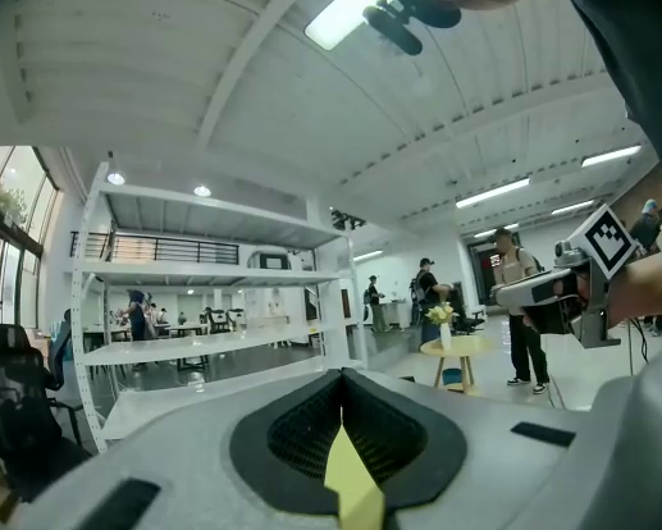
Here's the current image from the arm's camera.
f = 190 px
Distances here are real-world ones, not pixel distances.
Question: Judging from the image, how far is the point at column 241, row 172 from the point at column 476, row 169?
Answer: Just about 339 cm.

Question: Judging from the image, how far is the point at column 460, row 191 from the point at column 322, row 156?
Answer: Just about 266 cm.

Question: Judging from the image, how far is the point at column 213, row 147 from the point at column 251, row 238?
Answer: Just about 105 cm.

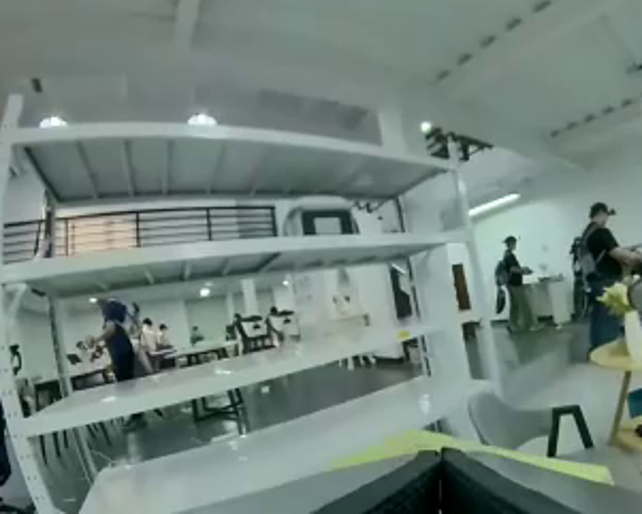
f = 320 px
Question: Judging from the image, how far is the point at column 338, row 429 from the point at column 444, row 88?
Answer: Just about 263 cm.

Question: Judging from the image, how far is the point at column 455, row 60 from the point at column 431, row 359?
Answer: Just about 231 cm.

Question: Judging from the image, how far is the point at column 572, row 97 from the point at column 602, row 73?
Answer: Just about 44 cm.

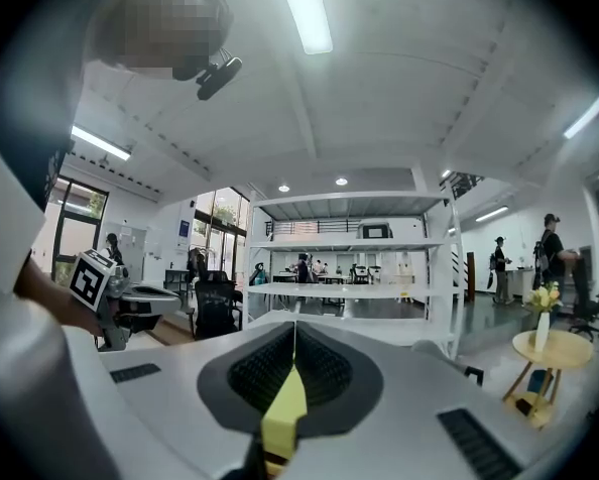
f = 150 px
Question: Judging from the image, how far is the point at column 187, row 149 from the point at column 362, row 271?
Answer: Just about 683 cm.

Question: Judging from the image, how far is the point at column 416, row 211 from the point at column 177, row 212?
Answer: Just about 543 cm.

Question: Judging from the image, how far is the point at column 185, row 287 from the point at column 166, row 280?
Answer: Just about 68 cm.

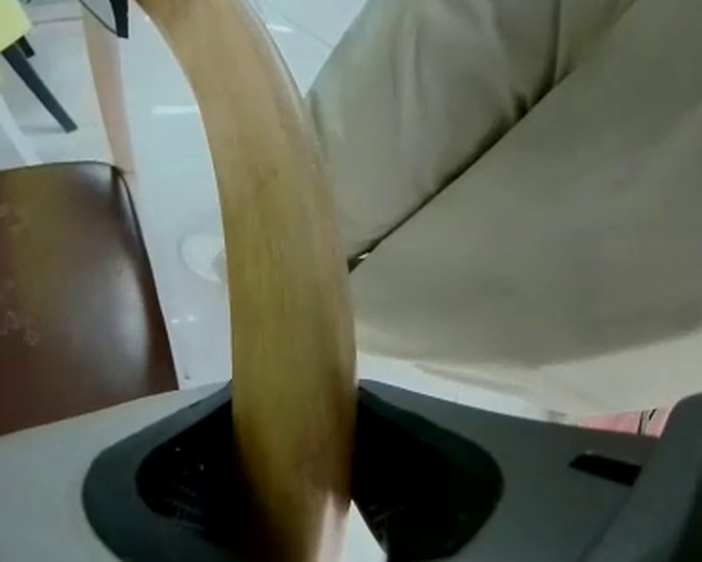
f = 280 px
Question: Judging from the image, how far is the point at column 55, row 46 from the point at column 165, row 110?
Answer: Just about 57 cm.

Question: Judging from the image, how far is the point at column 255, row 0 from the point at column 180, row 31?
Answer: Just about 172 cm.

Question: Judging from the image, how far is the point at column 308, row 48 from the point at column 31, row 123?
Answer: Just about 127 cm.

